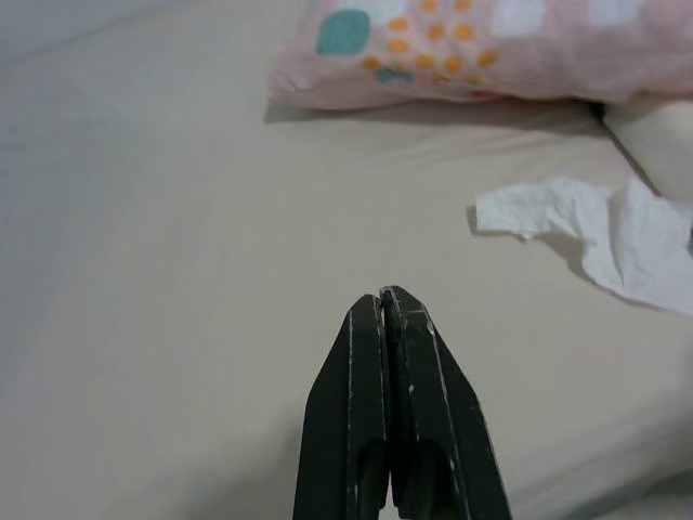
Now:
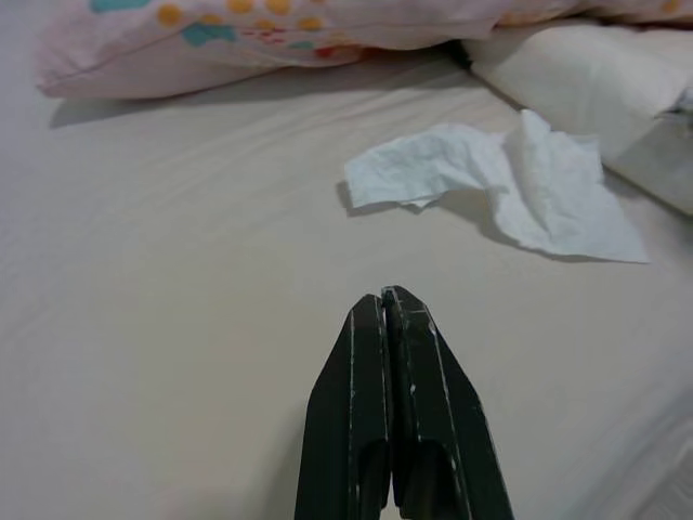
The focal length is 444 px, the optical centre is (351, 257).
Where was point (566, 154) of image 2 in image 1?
[660, 218]
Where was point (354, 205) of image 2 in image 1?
[478, 227]
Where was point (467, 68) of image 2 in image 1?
[599, 118]
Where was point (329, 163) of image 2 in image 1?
[464, 188]
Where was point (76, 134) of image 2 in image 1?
[281, 129]
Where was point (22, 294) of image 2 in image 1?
[246, 244]
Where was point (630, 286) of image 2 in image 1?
[679, 335]
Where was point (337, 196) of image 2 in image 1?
[465, 217]
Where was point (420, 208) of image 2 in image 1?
[526, 239]
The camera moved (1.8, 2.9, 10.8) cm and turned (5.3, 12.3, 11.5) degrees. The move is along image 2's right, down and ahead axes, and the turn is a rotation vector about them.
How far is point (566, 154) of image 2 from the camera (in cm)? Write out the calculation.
Same point in image 1: (660, 218)
Lens distortion: small
With the camera's turn undone = (660, 218) rotated by (-5.3, -12.3, -11.5) degrees = (526, 216)
Disparity in y = 216 - 154 = 62 px
Pixels from centre = 216 - 257 = -41 px
Depth = (focal length * move down - pixels from centre * move ahead) / disparity = (444 * 2.9 - (-41) * 10.8) / 62 = (1287.6 - (-442.8)) / 62 = 1730.4 / 62 = 27.9 cm
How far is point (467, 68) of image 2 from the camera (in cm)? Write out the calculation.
Same point in image 1: (599, 118)
Lens distortion: small
With the camera's turn undone = (599, 118) rotated by (-5.3, -12.3, -11.5) degrees = (457, 139)
Disparity in y = 139 - 68 = 71 px
Pixels from centre = 139 - 257 = -118 px
Depth = (focal length * move down - pixels from centre * move ahead) / disparity = (444 * 2.9 - (-118) * 10.8) / 71 = (1287.6 - (-1274.4)) / 71 = 2562 / 71 = 36.1 cm
